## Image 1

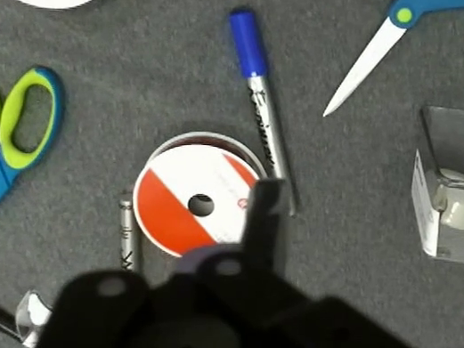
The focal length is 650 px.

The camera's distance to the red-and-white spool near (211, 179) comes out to 491 mm.
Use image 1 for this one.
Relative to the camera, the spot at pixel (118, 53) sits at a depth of 480 mm.
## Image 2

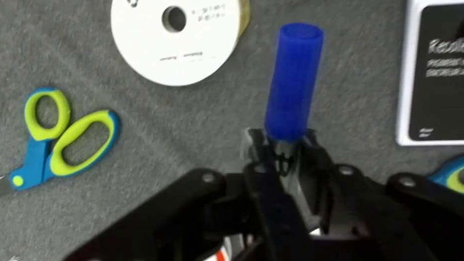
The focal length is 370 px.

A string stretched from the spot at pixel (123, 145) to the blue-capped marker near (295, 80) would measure 225 mm.
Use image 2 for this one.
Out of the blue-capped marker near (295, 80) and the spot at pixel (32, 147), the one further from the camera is the spot at pixel (32, 147).
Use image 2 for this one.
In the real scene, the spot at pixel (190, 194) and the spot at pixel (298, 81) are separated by 65 mm, point to point.
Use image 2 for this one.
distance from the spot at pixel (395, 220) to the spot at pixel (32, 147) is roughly 322 mm
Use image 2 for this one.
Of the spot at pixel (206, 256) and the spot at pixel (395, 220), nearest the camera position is the spot at pixel (395, 220).
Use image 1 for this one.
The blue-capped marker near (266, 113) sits 473 mm from the camera.
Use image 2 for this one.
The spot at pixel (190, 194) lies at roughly 111 mm from the camera.
